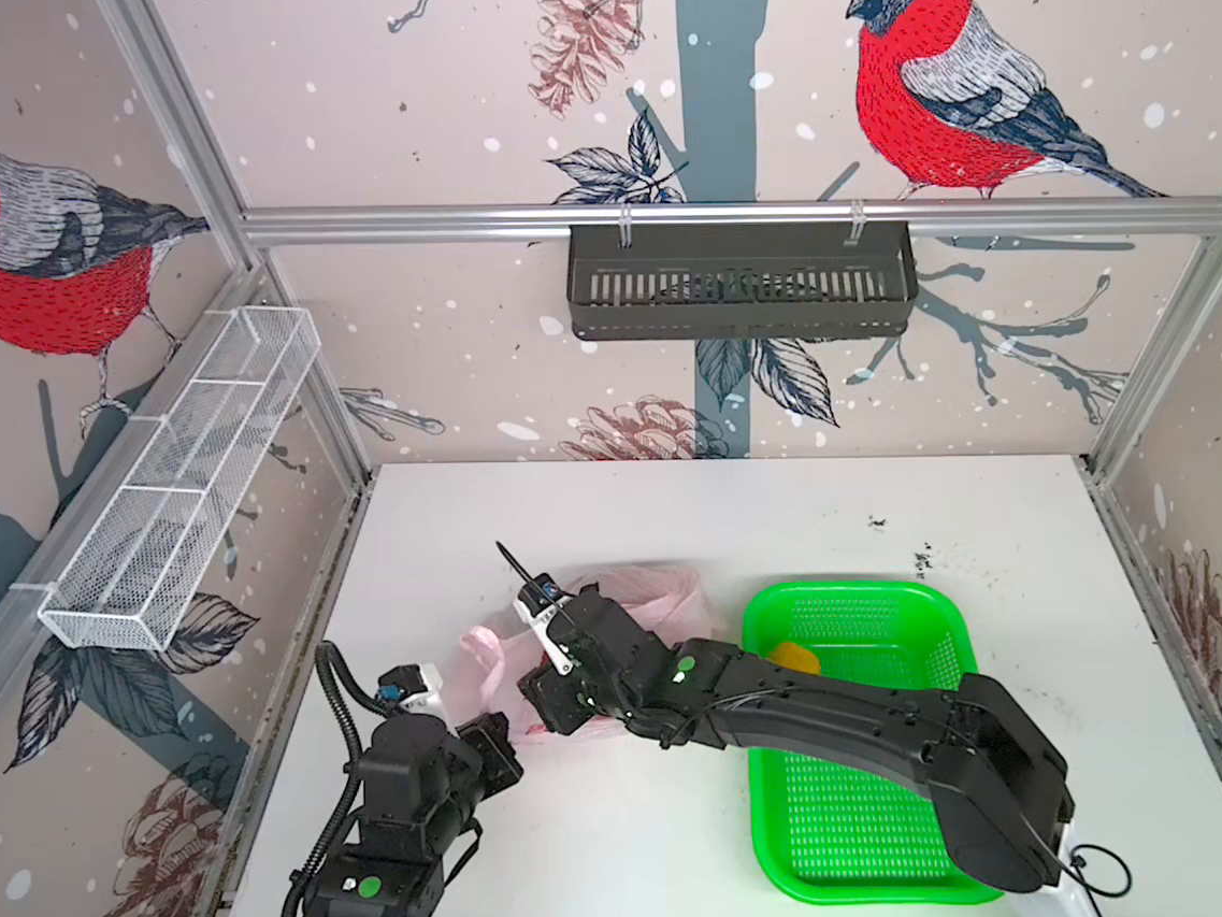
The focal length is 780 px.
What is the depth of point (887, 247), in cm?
96.4
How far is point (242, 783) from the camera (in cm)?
96.2
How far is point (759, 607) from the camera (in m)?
0.96
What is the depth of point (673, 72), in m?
0.87
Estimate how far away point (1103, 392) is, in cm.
120.5
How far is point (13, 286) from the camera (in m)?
0.68
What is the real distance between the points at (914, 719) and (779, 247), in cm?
65.1
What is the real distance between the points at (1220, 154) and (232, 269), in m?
1.21
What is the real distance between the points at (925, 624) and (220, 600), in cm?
86.1
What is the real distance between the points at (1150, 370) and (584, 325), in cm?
81.9
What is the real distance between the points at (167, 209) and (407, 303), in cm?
28.7
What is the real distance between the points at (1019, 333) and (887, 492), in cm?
29.5
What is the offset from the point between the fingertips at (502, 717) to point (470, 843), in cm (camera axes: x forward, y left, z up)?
-14.5, -0.7, -7.4
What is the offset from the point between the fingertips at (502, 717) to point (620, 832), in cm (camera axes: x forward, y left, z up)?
8.7, -11.6, -15.3
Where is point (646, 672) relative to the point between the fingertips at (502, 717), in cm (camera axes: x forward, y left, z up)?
-15.1, -15.9, 7.4
